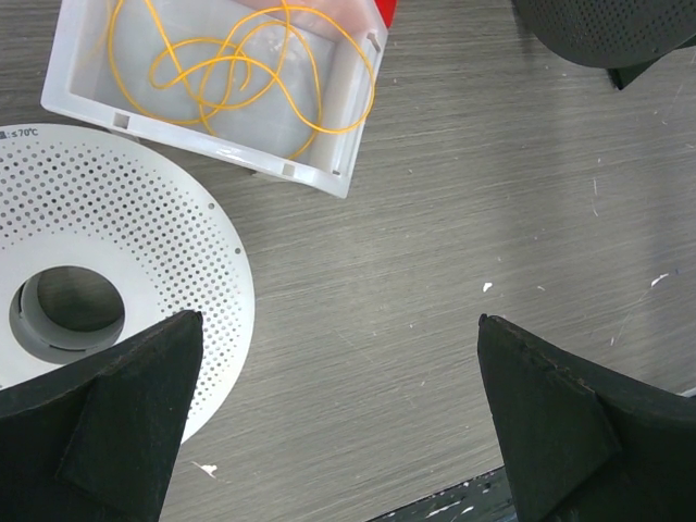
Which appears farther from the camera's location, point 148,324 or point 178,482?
point 178,482

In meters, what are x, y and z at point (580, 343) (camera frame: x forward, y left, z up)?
(0.487, -0.242, -0.086)

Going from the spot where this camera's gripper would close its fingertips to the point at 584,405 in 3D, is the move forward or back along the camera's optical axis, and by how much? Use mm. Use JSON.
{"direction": "back", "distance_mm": 67}

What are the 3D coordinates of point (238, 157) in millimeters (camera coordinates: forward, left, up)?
(256, 60, 57)

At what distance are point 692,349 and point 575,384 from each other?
60.7cm

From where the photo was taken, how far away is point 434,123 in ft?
1.26

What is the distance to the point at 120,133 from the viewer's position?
0.24 meters

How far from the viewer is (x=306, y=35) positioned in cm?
33.4

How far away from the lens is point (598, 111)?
448 millimetres

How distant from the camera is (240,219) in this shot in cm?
34.0

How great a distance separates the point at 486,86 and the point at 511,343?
1.103 ft

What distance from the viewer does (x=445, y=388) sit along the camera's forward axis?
1.417 ft

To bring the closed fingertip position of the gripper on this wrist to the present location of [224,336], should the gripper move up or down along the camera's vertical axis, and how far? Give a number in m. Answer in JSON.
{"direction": "down", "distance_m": 0.027}

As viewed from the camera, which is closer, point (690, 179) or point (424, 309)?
point (424, 309)

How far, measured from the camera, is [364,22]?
0.977 ft

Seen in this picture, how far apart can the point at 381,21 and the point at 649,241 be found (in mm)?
386

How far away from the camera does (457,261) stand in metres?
0.41

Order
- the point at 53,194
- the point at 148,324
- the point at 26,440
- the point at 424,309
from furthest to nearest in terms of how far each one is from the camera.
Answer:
1. the point at 424,309
2. the point at 148,324
3. the point at 53,194
4. the point at 26,440

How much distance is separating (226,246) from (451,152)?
8.51 inches

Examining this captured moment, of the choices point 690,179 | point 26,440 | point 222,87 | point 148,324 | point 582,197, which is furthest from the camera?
point 690,179

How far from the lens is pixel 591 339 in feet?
1.61

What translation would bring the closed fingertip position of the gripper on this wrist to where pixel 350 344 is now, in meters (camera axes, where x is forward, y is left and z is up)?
(0.240, -0.005, -0.050)

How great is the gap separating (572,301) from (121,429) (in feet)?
1.54

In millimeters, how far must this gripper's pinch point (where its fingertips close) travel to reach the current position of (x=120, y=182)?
165

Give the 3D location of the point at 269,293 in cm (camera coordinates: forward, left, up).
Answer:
(35.6, 6.0, -2.4)

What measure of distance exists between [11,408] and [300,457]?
0.35 m

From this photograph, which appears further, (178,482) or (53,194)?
(178,482)
